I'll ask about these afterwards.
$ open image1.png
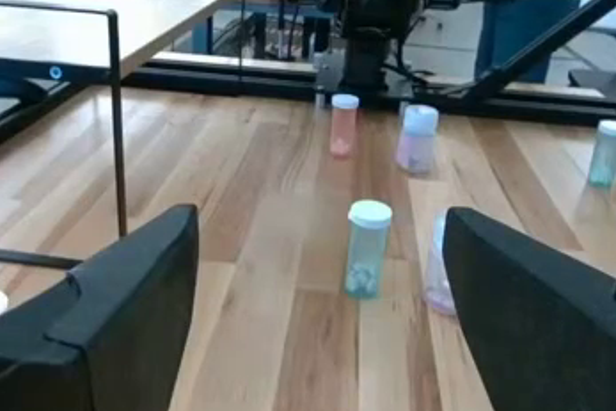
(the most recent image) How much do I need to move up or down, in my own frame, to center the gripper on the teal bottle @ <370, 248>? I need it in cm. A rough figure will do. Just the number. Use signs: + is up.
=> -14
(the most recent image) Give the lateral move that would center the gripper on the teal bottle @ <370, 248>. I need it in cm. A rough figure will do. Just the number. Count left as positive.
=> -5
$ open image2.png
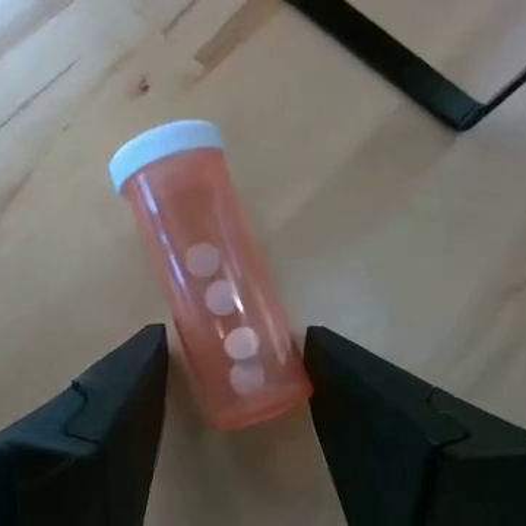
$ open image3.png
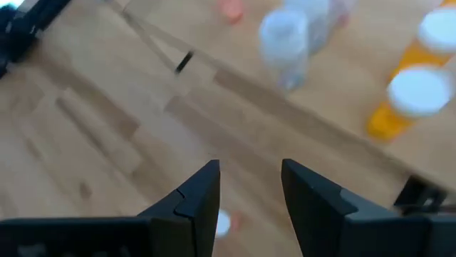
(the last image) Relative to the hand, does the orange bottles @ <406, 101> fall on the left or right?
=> right
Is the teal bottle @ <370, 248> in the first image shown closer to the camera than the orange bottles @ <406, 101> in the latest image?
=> no
